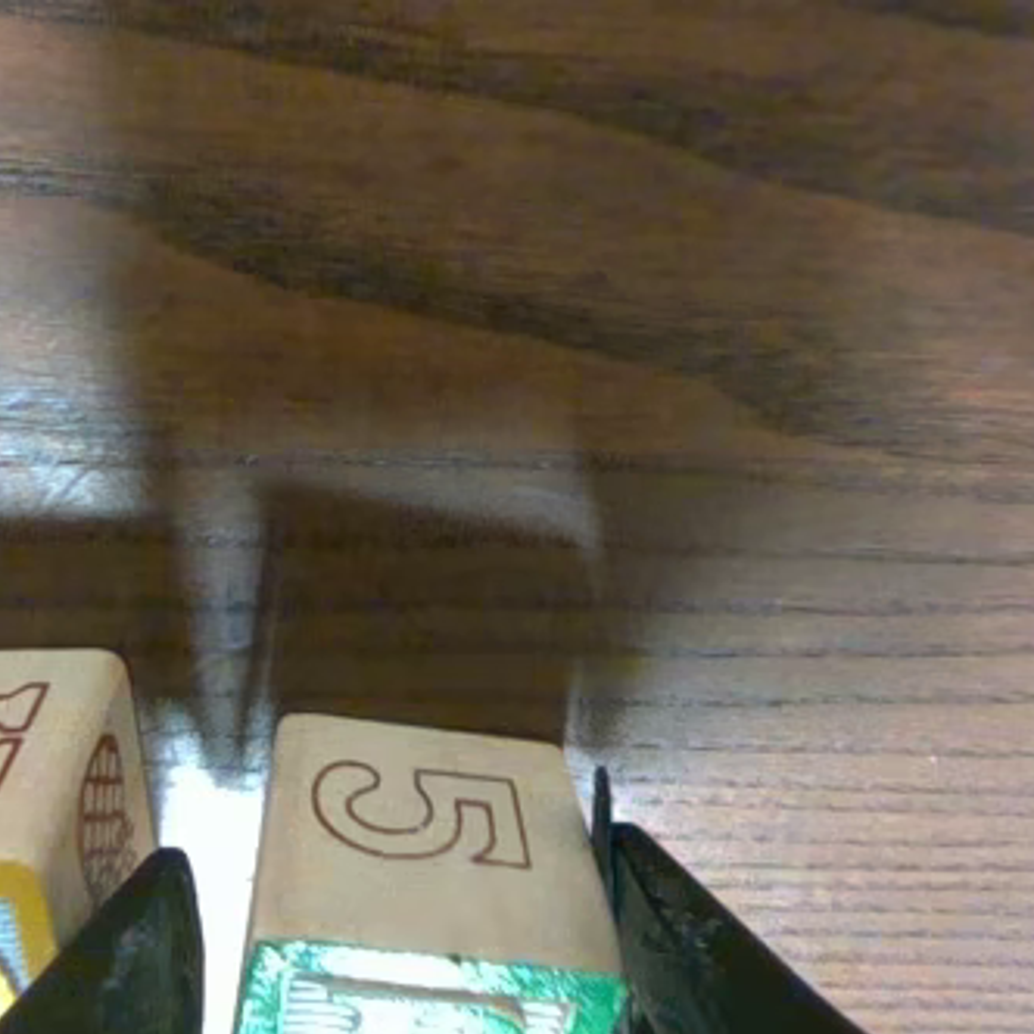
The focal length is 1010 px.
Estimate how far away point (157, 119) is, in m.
0.080
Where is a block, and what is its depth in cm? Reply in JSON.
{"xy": [434, 991], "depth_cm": 7.9}
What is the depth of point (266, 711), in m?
0.103
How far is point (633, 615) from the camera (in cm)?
9.9
